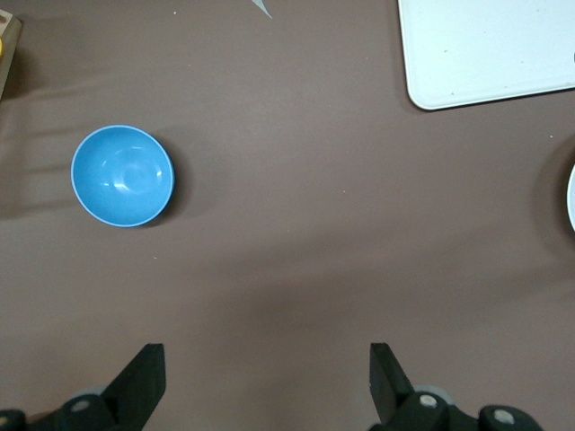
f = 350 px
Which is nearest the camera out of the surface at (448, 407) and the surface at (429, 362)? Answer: surface at (448, 407)
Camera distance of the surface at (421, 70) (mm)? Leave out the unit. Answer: 495
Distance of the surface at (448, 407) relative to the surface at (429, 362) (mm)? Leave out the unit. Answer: 517
